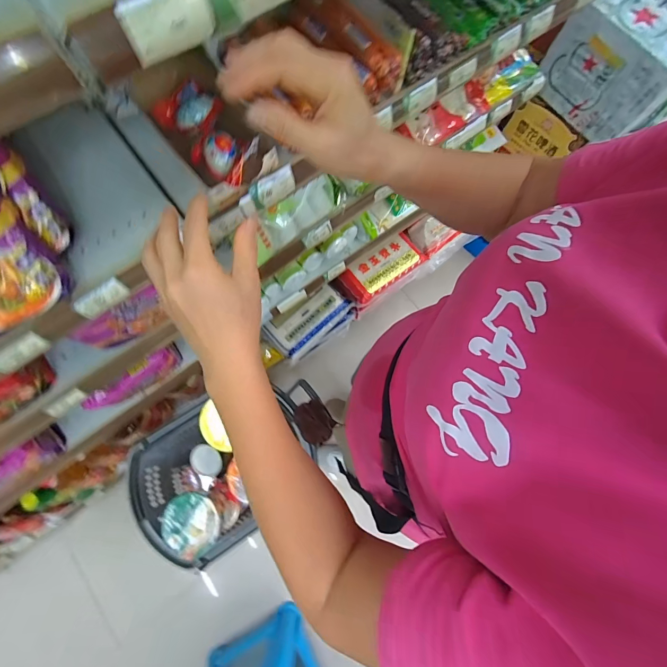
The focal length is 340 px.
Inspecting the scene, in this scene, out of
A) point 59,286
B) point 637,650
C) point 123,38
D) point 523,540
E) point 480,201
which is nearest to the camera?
point 637,650

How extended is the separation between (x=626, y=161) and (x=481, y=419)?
8.54 inches

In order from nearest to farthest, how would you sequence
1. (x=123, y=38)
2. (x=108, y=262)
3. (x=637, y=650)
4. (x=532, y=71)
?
(x=637, y=650) → (x=123, y=38) → (x=108, y=262) → (x=532, y=71)

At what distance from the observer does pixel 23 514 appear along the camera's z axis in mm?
947

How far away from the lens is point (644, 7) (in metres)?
0.749

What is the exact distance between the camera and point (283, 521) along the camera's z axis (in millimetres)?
284

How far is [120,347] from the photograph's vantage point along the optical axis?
0.609 m

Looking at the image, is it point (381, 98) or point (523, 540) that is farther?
point (381, 98)

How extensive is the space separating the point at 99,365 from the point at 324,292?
65.7 cm

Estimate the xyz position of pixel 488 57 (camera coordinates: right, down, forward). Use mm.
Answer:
(264, -472, 583)

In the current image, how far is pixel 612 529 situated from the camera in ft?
0.457

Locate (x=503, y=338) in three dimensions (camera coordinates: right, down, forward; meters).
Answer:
(0.110, 0.003, 0.221)

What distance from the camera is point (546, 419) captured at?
17.7cm

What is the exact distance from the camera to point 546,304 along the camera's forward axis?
0.212 meters

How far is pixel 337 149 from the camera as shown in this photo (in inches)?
10.10

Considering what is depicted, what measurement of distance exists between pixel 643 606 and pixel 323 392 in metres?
1.326

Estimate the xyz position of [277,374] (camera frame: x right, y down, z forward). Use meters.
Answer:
(-0.231, 0.168, 1.396)

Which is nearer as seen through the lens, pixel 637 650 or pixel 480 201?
pixel 637 650

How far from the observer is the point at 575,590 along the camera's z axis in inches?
5.21

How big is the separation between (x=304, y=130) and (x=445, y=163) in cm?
14.5

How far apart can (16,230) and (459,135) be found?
2.715ft

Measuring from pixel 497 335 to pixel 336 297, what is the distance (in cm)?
89.7

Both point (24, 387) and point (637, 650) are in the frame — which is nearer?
point (637, 650)
